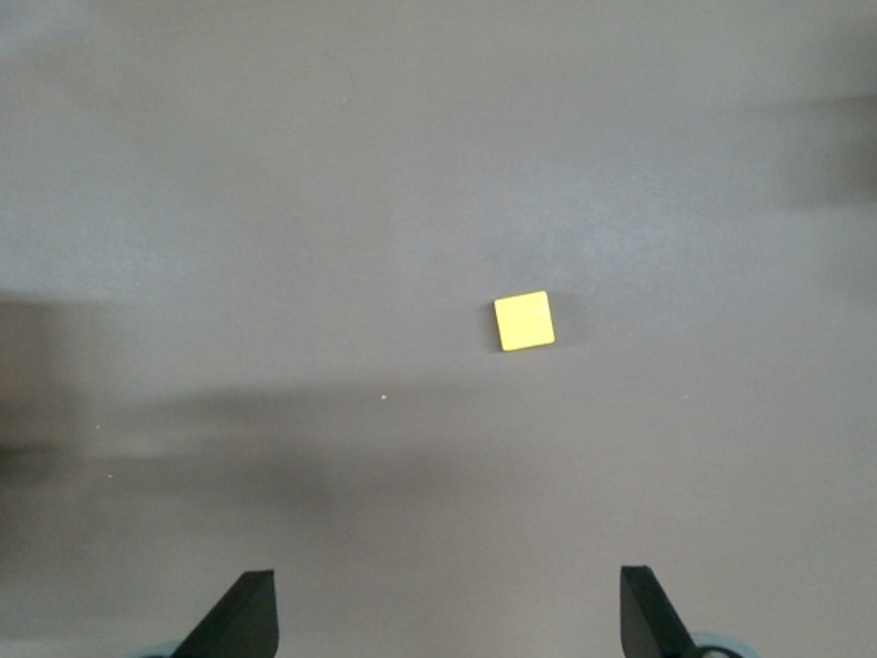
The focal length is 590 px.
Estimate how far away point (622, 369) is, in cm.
59.5
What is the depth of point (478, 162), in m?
0.576
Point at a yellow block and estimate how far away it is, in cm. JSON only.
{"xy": [525, 325], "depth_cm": 55.9}
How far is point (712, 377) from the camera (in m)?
0.592
